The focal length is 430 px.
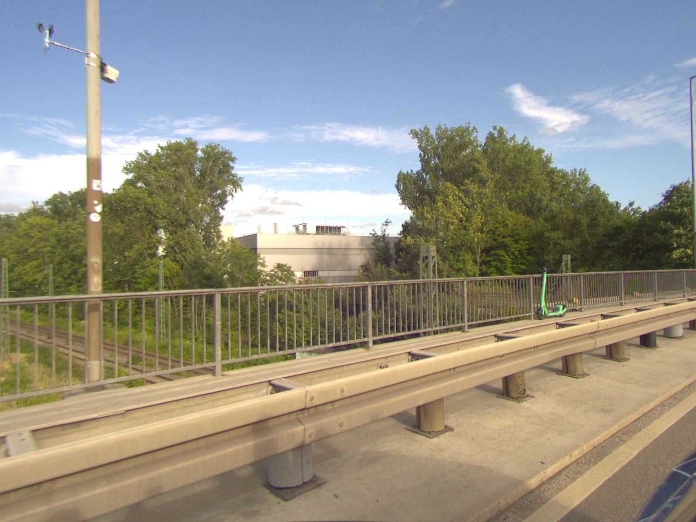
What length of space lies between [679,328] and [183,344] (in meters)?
53.5

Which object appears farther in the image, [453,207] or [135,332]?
[135,332]

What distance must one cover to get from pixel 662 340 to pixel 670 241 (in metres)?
39.0

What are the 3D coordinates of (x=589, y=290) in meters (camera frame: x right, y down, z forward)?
(6.31, 0.74, 11.45)

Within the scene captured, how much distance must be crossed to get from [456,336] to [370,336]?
774 cm

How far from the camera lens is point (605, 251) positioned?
48.9m

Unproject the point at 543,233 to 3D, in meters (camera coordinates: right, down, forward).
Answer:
(24.15, -3.22, 53.71)

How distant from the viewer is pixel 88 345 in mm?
58397

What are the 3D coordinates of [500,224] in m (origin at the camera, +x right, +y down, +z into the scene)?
(18.43, -4.29, 52.38)

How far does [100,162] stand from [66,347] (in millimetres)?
65253

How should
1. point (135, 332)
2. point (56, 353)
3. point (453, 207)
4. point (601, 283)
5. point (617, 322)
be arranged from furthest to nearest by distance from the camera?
point (135, 332) > point (56, 353) > point (453, 207) > point (601, 283) > point (617, 322)

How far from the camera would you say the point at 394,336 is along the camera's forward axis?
36801 mm

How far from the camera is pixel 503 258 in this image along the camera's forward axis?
53600mm

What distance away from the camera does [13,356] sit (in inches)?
1777

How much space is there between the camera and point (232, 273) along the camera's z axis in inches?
2107

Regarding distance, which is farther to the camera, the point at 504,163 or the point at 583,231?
the point at 504,163

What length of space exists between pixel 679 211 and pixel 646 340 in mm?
38790

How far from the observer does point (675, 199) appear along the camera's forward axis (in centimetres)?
3789

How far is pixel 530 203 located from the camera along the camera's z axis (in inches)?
2498

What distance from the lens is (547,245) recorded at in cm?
5276

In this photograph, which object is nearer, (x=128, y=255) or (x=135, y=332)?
(x=135, y=332)

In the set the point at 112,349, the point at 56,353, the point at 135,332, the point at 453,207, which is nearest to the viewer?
the point at 453,207

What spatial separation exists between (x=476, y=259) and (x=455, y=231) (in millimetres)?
9278
